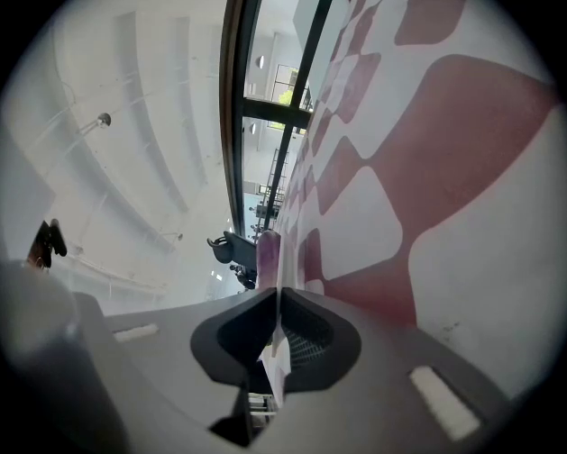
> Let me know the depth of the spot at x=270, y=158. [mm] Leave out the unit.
6423
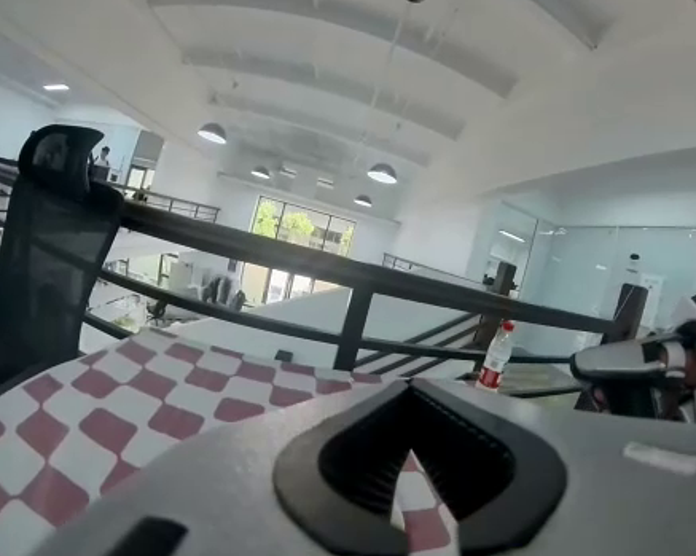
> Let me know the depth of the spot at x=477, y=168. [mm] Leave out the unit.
3130
